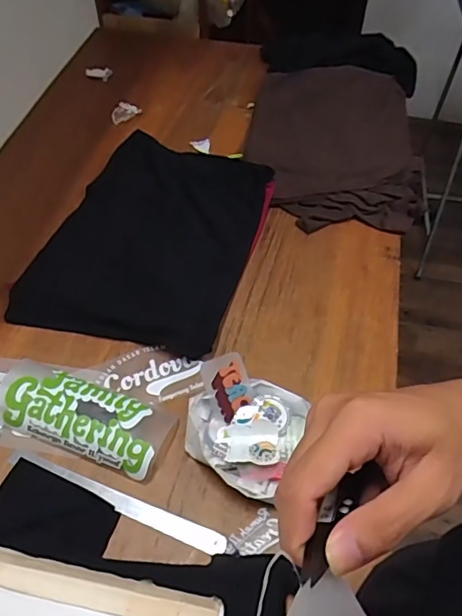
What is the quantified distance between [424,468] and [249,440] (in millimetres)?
514

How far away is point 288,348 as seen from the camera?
0.858 meters

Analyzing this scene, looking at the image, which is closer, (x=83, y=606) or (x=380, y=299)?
(x=83, y=606)

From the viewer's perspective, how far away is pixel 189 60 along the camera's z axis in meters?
1.390

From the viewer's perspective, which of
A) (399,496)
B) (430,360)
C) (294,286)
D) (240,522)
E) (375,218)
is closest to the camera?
(399,496)

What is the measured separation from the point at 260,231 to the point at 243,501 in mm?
534

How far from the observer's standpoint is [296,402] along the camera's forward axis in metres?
0.752

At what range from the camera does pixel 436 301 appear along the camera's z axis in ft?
6.539

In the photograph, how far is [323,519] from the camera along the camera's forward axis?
231 millimetres

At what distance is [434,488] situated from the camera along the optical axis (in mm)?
217

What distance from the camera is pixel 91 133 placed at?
118.7 cm

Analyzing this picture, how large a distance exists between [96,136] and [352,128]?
23.10 inches

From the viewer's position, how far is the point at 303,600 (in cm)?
18.3

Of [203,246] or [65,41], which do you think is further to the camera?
[65,41]

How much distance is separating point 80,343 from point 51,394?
0.129 m

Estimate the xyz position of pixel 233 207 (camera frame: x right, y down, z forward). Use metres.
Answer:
(0.006, -0.199, 1.053)

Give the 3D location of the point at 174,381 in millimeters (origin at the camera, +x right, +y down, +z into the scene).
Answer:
(-90, 118, 805)

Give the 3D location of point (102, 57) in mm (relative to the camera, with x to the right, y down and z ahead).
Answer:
(-343, -662, 1426)

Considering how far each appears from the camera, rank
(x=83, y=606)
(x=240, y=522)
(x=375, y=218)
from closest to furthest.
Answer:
(x=83, y=606), (x=240, y=522), (x=375, y=218)

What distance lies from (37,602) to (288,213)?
82.3cm

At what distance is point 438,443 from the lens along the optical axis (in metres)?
0.226

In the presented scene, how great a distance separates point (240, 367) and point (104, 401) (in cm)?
20.5

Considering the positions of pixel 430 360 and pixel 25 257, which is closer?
pixel 25 257
